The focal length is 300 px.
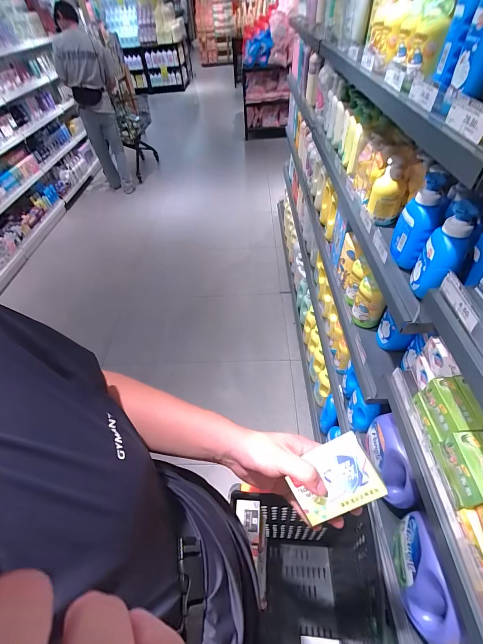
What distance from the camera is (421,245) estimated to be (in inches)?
24.27

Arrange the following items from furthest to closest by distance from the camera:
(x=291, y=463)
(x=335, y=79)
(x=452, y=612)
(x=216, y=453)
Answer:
(x=335, y=79) > (x=452, y=612) > (x=216, y=453) > (x=291, y=463)

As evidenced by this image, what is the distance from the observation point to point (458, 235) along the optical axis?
52.5cm

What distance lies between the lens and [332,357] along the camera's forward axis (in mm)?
1303

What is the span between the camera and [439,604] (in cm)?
61.1

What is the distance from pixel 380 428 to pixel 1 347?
89.8cm

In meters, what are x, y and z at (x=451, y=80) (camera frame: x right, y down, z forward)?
(0.338, -0.389, 0.477)

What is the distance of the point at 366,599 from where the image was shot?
3.287 ft

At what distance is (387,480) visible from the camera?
2.659 ft

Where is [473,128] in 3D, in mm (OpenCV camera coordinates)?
(324, -271, 413)

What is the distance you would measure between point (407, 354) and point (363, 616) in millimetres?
904

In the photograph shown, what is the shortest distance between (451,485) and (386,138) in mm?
876

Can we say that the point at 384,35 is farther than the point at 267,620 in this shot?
No

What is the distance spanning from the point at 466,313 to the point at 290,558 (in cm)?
120.0

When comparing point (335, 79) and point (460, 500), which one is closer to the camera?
point (460, 500)

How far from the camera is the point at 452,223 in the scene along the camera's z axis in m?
0.533

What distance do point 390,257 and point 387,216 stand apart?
0.164 meters

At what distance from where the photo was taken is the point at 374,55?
778 millimetres

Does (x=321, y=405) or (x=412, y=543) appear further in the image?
(x=321, y=405)

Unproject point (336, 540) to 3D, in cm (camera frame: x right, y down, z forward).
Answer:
(35.9, 82.6, 112.1)

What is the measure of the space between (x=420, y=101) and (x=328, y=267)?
76.5 cm

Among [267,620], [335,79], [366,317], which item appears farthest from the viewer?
[335,79]

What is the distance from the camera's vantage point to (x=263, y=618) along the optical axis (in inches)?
42.18
